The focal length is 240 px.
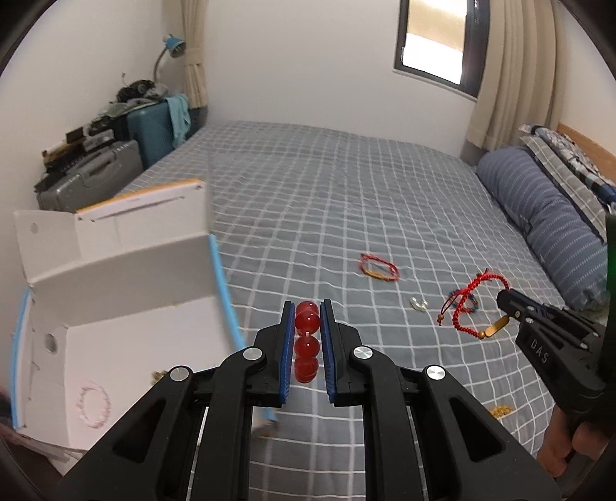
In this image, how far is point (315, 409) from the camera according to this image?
0.243m

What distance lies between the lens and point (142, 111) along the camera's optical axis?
2.201ft

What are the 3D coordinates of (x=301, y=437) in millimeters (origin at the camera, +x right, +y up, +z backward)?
(-6, -213, -213)

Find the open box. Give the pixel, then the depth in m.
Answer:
(115, 300), 0.267 m

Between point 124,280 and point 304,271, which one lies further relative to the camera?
point 304,271

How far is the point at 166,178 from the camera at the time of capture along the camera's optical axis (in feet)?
2.293

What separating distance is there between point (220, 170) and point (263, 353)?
0.811m

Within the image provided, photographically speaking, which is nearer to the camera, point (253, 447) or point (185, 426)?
point (185, 426)

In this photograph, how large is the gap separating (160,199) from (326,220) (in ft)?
1.285

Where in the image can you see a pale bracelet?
[93, 404]

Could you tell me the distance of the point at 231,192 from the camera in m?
0.646

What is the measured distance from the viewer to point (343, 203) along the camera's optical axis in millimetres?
648

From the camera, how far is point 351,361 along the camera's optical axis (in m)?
0.074

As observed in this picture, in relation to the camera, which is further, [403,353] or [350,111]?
[350,111]

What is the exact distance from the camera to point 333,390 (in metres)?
0.066

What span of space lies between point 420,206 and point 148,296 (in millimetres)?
762

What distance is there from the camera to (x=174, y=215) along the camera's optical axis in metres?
0.454

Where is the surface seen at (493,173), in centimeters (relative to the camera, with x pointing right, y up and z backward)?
(86.7, 37.1, -79.5)

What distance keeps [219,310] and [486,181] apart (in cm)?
122.4
